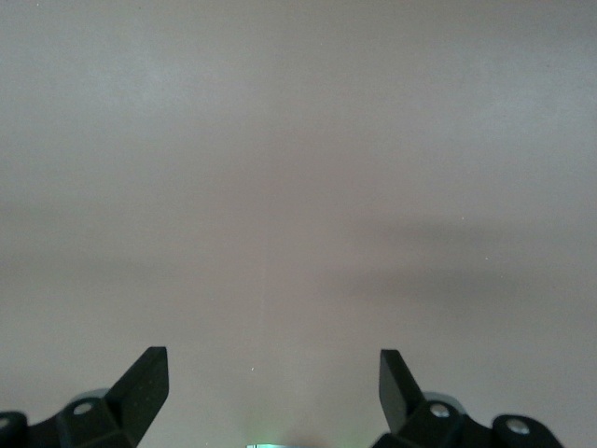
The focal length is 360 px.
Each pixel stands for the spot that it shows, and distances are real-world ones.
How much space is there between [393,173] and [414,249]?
0.408ft

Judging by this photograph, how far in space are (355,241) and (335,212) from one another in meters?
0.06

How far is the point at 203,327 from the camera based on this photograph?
59.2cm

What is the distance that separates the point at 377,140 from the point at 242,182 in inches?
8.14

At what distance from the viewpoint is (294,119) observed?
0.52m

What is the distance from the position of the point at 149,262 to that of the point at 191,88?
0.27 metres

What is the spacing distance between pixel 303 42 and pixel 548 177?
409 millimetres

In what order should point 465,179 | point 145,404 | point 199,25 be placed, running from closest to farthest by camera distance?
point 145,404 → point 199,25 → point 465,179

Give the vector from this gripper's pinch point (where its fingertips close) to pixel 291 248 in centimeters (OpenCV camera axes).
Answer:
(-0.4, -2.4, 39.8)

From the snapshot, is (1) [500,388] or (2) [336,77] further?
(1) [500,388]

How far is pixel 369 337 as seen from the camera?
0.59 meters

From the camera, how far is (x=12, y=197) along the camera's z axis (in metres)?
0.55

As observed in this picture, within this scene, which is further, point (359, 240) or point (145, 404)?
point (359, 240)

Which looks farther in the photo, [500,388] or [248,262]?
[500,388]

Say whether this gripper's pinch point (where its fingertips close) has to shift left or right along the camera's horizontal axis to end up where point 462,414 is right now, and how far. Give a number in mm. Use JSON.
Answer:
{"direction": "right", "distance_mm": 57}

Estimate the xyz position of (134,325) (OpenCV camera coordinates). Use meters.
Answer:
(-0.274, 0.164, 0.591)

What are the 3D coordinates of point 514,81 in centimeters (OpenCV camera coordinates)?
(30.2, -20.3, 50.5)

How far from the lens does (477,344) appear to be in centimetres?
59.1

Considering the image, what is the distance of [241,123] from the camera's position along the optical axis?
520 mm

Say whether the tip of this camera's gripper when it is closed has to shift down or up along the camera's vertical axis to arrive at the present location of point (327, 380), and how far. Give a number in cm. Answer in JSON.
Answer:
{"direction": "down", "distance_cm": 20.3}

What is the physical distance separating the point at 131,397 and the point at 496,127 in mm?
562

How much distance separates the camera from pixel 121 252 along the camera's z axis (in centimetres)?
56.5

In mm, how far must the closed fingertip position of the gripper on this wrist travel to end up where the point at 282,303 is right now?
424

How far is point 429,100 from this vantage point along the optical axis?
1.680 feet

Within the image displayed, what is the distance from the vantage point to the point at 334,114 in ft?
1.70

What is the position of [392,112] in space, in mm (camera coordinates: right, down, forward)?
(131, -162, 516)

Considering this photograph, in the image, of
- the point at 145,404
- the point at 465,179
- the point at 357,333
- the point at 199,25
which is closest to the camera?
the point at 145,404
